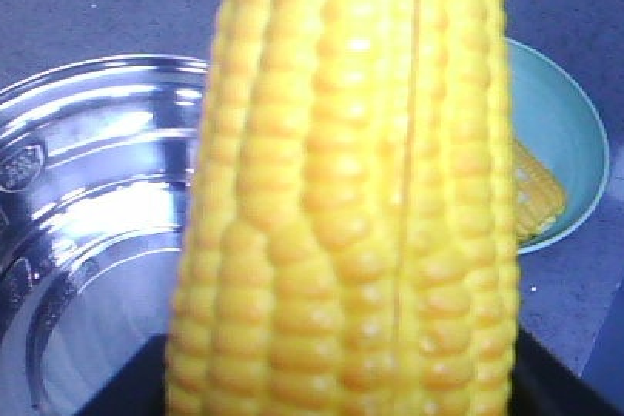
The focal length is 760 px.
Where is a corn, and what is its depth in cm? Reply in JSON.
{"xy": [342, 330], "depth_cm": 8.4}
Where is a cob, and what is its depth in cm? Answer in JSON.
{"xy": [541, 196], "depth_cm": 49.8}
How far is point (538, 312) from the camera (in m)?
0.48
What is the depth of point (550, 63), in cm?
54.2
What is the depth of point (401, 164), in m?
0.09
